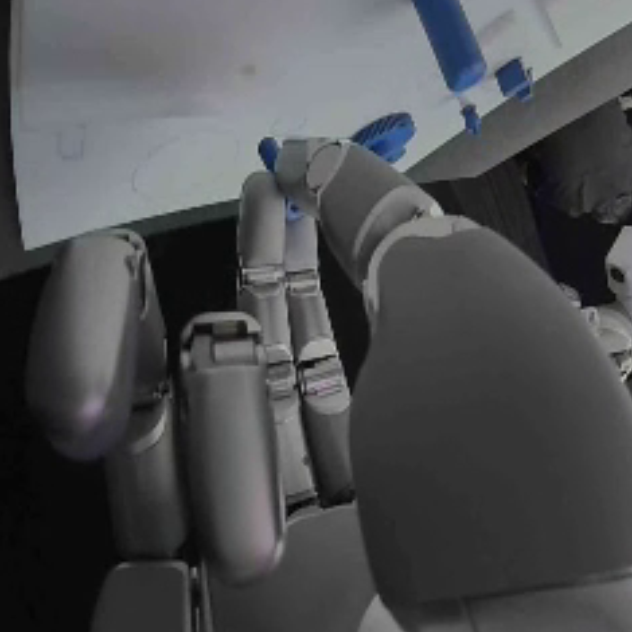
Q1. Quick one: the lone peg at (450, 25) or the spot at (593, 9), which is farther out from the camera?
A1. the spot at (593, 9)

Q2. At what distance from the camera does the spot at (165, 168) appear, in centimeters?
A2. around 17.4 centimeters

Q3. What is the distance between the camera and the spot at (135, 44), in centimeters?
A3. around 9.4 centimeters

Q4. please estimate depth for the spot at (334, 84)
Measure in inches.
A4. around 6.9 inches

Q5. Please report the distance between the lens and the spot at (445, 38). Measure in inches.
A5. around 4.1 inches

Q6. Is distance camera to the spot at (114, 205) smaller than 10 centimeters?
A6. no

